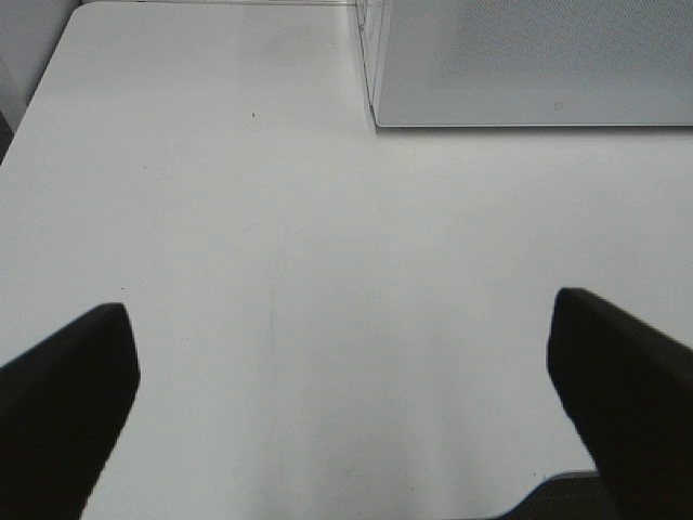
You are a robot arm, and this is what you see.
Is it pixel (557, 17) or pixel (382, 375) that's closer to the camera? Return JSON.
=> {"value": "pixel (382, 375)"}
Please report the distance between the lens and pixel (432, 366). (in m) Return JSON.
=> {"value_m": 0.376}
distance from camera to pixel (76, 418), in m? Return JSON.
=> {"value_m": 0.097}
